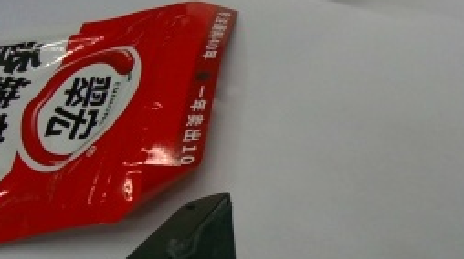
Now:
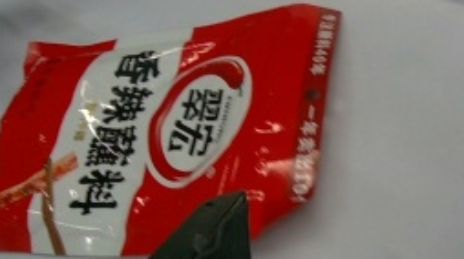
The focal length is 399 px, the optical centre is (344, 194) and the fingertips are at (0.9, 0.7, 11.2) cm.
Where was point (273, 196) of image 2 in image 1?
[156, 168]
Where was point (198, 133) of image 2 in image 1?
[81, 118]
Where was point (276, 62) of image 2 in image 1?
[168, 51]
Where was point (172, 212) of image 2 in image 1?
[43, 197]
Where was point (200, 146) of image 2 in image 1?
[82, 130]
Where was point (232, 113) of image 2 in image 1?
[120, 97]
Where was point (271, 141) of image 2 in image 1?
[158, 119]
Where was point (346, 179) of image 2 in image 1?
[237, 156]
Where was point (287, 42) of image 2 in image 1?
[181, 34]
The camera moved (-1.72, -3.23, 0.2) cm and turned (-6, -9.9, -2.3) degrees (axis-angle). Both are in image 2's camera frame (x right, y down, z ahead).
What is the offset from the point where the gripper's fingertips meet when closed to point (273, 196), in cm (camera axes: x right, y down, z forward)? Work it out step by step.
Match in image 1: (156, 168)
Lens distortion: small
Without the rotation = (156, 168) rotated by (6, 9.9, 2.3) degrees = (235, 123)
Shift in y = 123 - 196 = -73 px
Pixels from centre = 123 - 194 = -71 px
Depth = (focal length * move down - pixels from centre * move ahead) / shift = (399 * (-3.23) - (-71) * 0.2) / (-73) = (-1288.77 - (-14.2)) / (-73) = -1274.57 / (-73) = 17.5 cm
Right of the camera = (x - centre x) * depth / focal length = (273 - 344) * 17.5 / 399 = -3.1 cm
Down from the camera = (y - centre y) * depth / focal length = (196 - 194) * 17.5 / 399 = 0.1 cm
Offset = (right, down, depth) - fingertips = (-3.1, 0.1, 17.5) - (0.9, 0.7, 11.2) = (-4.0, -0.6, 6.3) cm
If I closed now, would that point be between the fingertips? no
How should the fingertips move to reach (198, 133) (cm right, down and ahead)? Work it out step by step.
Match in image 1: (81, 118)
Lens distortion: small
Without the rotation = (81, 118) rotated by (6, 9.9, 2.3) degrees = (169, 74)
Shift in y = 74 - 133 = -59 px
Pixels from centre = 74 - 194 = -120 px
Depth = (focal length * move down - pixels from centre * move ahead) / shift = (399 * (-3.23) - (-120) * 0.2) / (-59) = (-1288.77 - (-24)) / (-59) = -1264.77 / (-59) = 21.4 cm
Right of the camera = (x - centre x) * depth / focal length = (198 - 344) * 21.4 / 399 = -7.8 cm
Down from the camera = (y - centre y) * depth / focal length = (133 - 194) * 21.4 / 399 = -3.3 cm
Offset = (right, down, depth) - fingertips = (-7.8, -3.3, 21.4) - (0.9, 0.7, 11.2) = (-8.7, -4.0, 10.2) cm
If I closed now, would that point be between the fingertips? no
